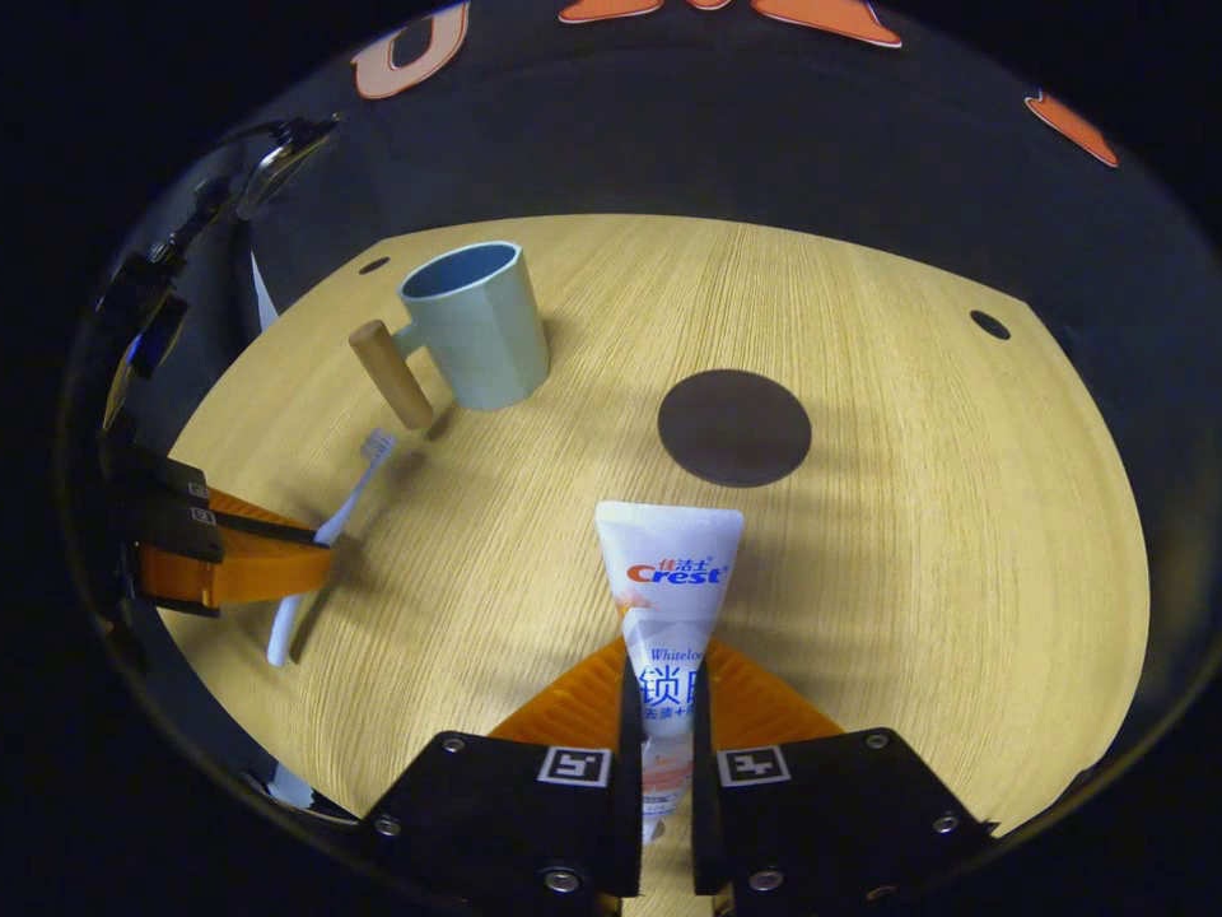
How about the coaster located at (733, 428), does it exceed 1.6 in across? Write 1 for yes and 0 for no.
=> 1
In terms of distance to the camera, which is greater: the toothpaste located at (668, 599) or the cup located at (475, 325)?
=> The cup.
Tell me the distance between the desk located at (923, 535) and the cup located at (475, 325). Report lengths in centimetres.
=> 26.2 cm.
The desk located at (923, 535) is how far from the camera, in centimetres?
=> 17.8 cm.
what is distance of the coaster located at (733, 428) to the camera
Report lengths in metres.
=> 0.216 m.
